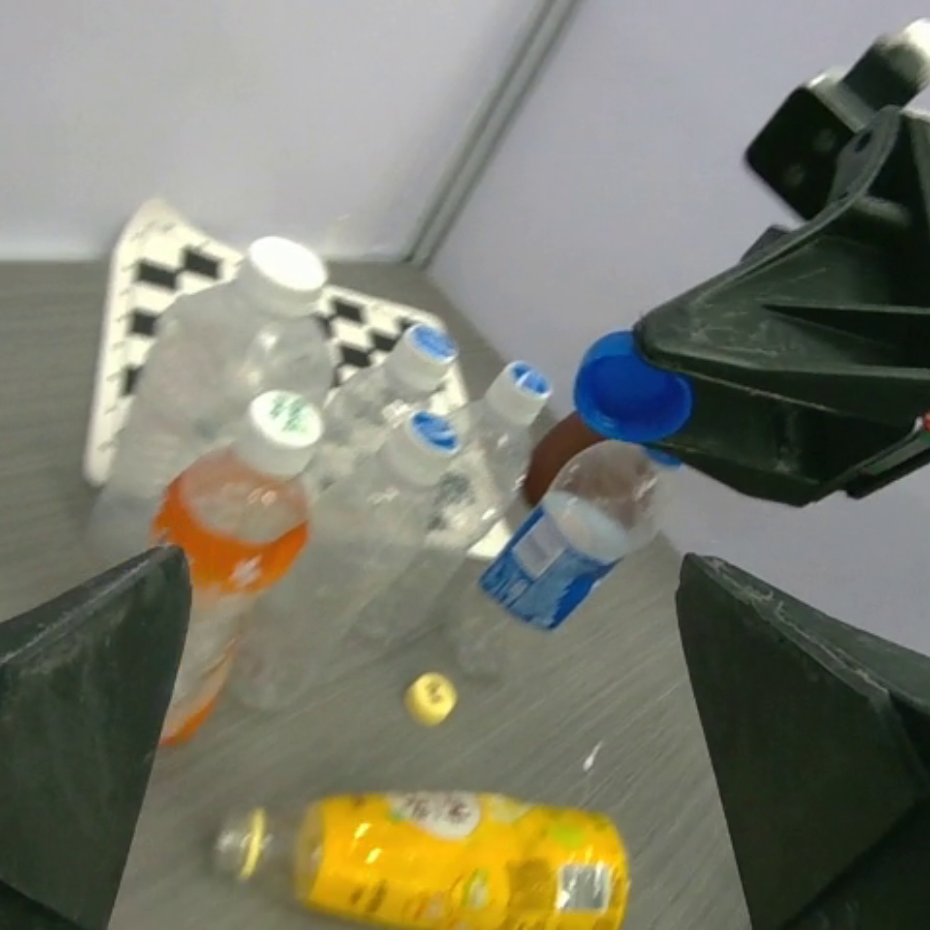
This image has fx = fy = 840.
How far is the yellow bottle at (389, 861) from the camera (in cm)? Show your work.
True size: about 21.2 cm
Edge pixels: (217, 861), (626, 861)
Size in pixels = 626 - 217 = 409 px
Distance = focal length * true size / size in pixels = 840 * 21.2 / 409 = 43.5 cm
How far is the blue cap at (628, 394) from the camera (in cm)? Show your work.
True size: about 3.2 cm
Edge pixels: (583, 356), (673, 433)
Size in pixels = sqrt((673 - 583)^2 + (433 - 356)^2) = 118 px
Distance = focal length * true size / size in pixels = 840 * 3.2 / 118 = 22.8 cm
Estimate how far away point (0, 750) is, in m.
0.087
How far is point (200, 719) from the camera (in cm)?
43.9
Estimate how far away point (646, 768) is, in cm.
59.9
